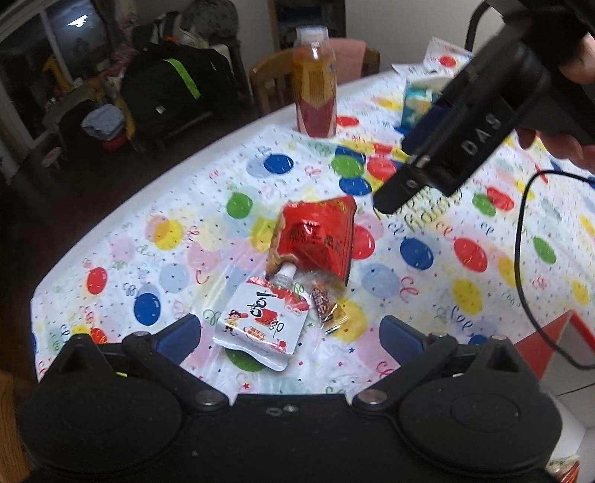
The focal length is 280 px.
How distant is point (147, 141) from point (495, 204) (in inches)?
72.92

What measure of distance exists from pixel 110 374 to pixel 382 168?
1.310ft

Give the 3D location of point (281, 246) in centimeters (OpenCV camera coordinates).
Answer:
(-1.1, -0.6, 27.2)

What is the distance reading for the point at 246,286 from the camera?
0.262 m

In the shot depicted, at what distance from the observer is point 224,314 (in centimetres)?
23.2

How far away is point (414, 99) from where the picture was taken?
0.380 meters

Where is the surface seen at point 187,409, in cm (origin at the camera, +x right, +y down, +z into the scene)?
(-2.5, 3.8, 5.6)

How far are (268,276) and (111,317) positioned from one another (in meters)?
0.211

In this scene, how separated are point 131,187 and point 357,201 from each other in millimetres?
1700

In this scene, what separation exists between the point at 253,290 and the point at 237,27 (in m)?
2.004

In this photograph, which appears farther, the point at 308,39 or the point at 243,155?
the point at 243,155

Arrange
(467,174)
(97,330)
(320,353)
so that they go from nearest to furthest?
(467,174) < (320,353) < (97,330)

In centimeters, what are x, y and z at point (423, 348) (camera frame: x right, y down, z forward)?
(5.0, 3.7, 9.3)

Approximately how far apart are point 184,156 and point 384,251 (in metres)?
1.682

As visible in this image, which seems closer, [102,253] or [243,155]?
[102,253]

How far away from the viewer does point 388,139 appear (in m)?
0.418

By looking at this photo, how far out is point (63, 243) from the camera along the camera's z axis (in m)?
1.382

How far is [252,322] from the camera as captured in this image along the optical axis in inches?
9.27

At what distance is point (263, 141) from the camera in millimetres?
435

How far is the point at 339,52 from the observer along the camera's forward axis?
0.695 m

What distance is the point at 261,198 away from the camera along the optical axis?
14.48 inches

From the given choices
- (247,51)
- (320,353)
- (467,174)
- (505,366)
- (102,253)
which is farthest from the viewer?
(247,51)

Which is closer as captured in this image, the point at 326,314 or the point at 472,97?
the point at 472,97
